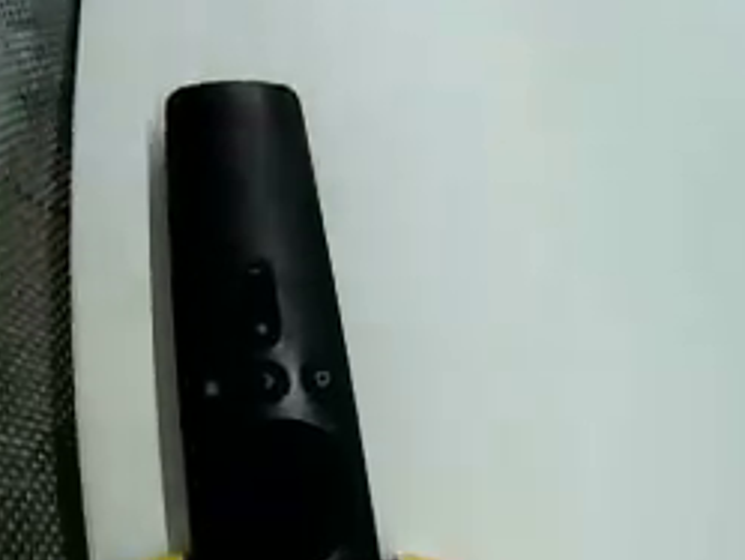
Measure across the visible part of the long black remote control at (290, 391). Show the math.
True size ≈ 3.7 cm
Opposite edges: (180, 404), (353, 385)
Size in pixels = √((353 - 180)² + (404 - 385)²) = 174 px
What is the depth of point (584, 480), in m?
0.134
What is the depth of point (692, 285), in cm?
15.5
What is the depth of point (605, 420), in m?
0.140
